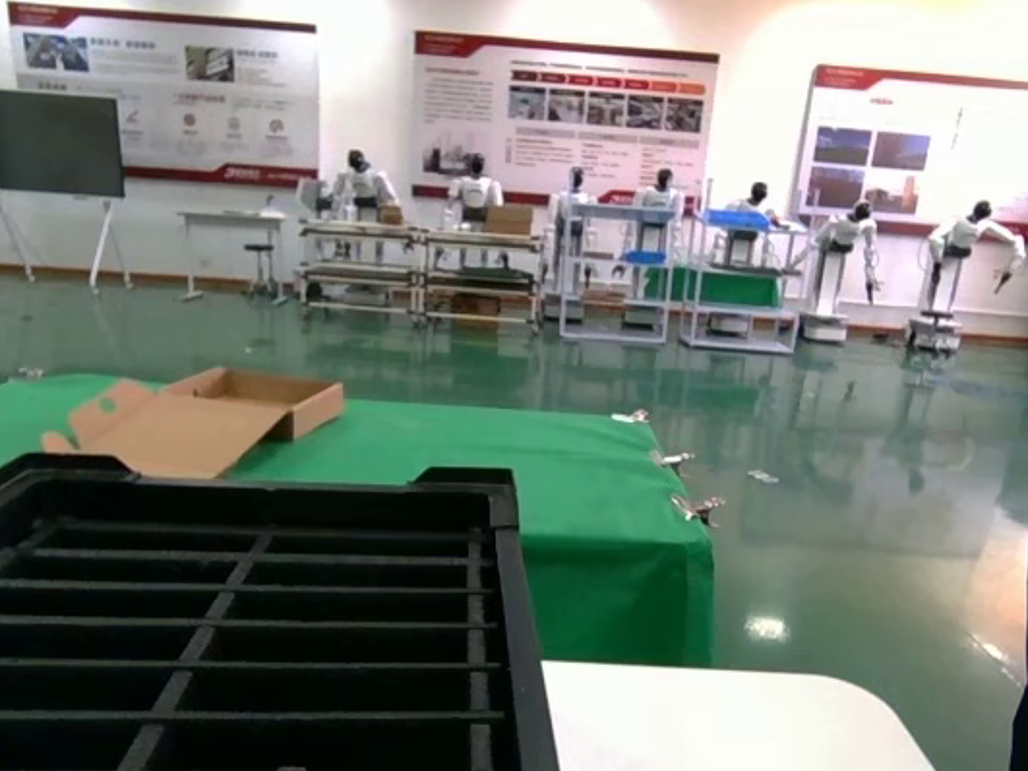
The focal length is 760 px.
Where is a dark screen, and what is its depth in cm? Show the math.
Position in the image: (35, 142)
Opposite edges: (32, 190), (39, 94)
Size in pixels = √((39 - 32)² + (190 - 94)²) = 96 px
True size ≈ 83.1 cm
Distance from the camera = focal length · true size / size in pixels = 760 · 83.1 / 96 = 657.9 cm
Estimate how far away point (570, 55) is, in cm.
754.4
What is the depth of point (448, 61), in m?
7.56
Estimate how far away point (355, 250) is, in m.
7.01
